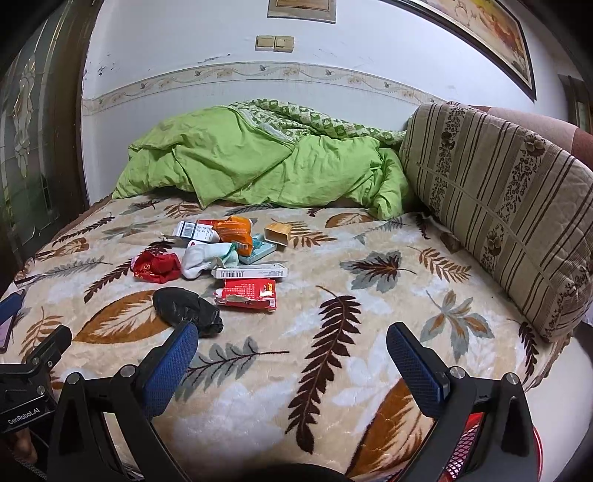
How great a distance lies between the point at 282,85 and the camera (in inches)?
31.12

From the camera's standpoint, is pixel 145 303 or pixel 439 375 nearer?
pixel 439 375

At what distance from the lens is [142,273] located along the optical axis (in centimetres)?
31.7

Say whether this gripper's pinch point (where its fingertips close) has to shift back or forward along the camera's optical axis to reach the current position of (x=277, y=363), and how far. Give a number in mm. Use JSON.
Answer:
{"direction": "forward", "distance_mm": 97}

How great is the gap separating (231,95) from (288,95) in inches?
10.03

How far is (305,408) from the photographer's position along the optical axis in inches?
7.23

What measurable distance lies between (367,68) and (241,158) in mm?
791

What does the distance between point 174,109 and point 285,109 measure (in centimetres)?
51.8

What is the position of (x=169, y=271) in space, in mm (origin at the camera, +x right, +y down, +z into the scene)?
(-200, 26, 332)

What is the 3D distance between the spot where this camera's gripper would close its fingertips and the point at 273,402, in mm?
122

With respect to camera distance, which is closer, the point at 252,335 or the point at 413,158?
the point at 252,335

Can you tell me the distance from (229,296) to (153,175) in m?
0.59

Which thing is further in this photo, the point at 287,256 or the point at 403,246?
the point at 403,246

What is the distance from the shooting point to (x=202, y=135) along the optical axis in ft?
1.96

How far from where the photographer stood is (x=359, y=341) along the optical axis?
0.837 ft

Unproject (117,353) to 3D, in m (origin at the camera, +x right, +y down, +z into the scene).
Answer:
(-0.210, 0.117, 0.194)

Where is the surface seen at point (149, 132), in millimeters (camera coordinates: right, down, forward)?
(-589, -507, 699)

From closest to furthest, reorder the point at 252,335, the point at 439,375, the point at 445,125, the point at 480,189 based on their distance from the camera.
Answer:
1. the point at 439,375
2. the point at 252,335
3. the point at 480,189
4. the point at 445,125

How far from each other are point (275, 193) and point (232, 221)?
0.34 m

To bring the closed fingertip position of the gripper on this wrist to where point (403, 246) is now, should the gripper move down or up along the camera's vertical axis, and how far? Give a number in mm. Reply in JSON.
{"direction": "up", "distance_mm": 59}

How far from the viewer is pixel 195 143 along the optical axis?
0.60 m

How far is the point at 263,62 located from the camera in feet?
2.38

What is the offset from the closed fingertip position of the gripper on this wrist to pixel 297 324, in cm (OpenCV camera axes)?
(0.6, 5.2, 15.2)

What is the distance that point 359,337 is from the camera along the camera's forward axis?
0.856 feet

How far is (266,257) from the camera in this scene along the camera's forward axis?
42.4 cm

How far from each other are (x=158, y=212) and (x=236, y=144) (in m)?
0.31

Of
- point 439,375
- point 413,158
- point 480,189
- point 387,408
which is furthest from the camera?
point 413,158
